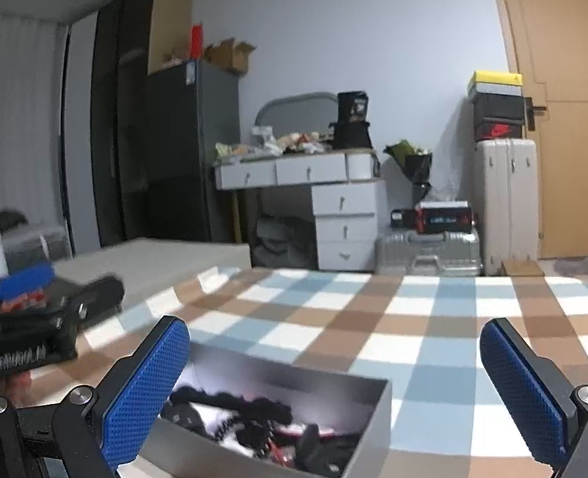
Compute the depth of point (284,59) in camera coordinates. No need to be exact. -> Its depth is about 2.2m.
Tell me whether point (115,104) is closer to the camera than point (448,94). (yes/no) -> No
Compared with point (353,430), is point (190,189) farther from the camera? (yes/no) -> Yes
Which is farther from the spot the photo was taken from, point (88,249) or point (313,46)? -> Point (88,249), by depth.
